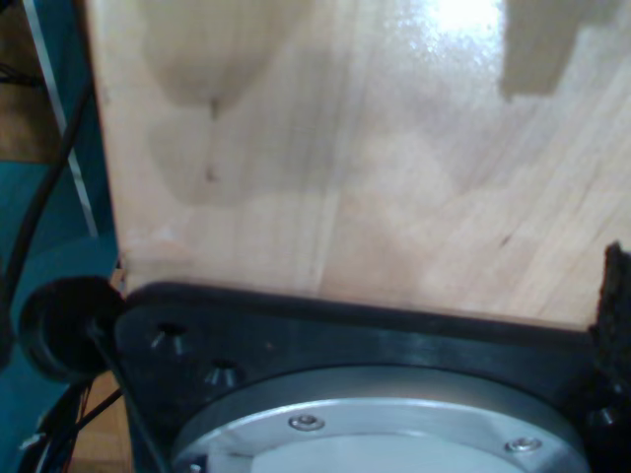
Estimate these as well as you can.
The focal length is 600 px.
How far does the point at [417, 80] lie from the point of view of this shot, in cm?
Somewhere near 9.2cm.
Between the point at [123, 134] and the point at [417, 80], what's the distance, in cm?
~4.9cm
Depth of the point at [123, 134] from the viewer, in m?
Estimated at 0.101m.
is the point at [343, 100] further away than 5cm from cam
Yes.
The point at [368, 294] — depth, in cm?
Roughly 12.7cm.
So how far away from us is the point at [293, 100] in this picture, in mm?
95mm.
